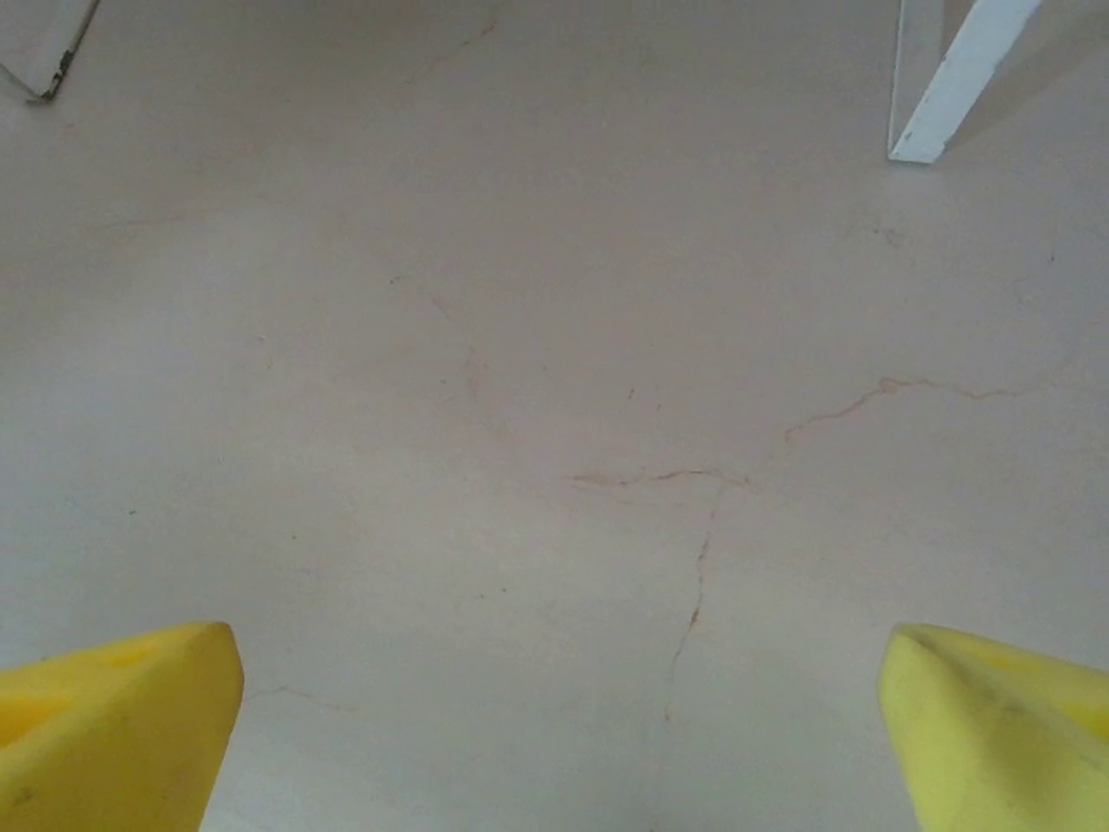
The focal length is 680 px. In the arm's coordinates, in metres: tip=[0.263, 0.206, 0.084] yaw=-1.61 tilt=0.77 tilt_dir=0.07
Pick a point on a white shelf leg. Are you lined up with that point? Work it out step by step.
White shelf leg: pixel (938, 87)
Going straight down, the gripper lands at: (590, 646)
Error right in the image ≈ 0.085 m
Error up in the image ≈ 0.124 m
Image right, in the arm's axes = (cos(yaw), sin(yaw)) = (cos(-1.61), sin(-1.61)) = (-0.039, -0.999)
Image up, in the arm's axes = (-sin(yaw), cos(yaw)) = (0.999, -0.039)
Move = error right × image right + error up × image up = 0.085 × (-0.039, -0.999) + 0.124 × (0.999, -0.039) = (0.121, -0.090) m
Target = tip + move = (0.263, 0.206) + (0.121, -0.090) = (0.384, 0.116) m
Distance to move = √(0.121² + (-0.090)²) = 0.151 m
Lined up (within 0.02 m)? 0.151 ≥ 0.02, so no
